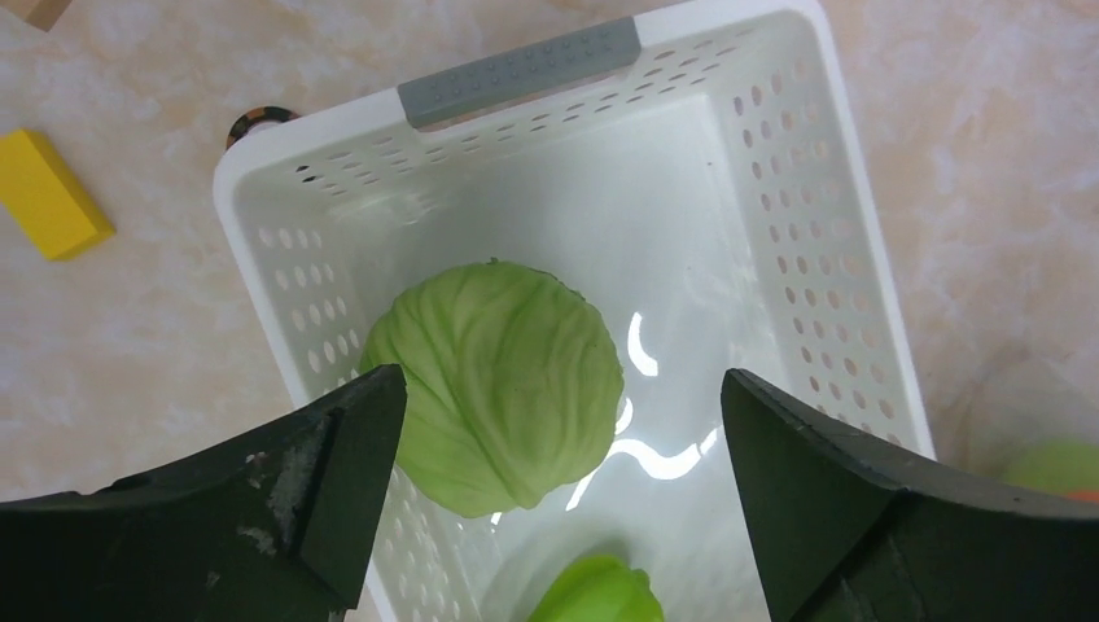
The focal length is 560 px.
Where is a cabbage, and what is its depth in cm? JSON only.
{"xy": [494, 337], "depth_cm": 18.9}
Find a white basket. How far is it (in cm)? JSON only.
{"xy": [665, 182], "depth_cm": 26.9}
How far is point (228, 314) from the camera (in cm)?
25.5
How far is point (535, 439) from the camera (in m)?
0.19
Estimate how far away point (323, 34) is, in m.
0.25
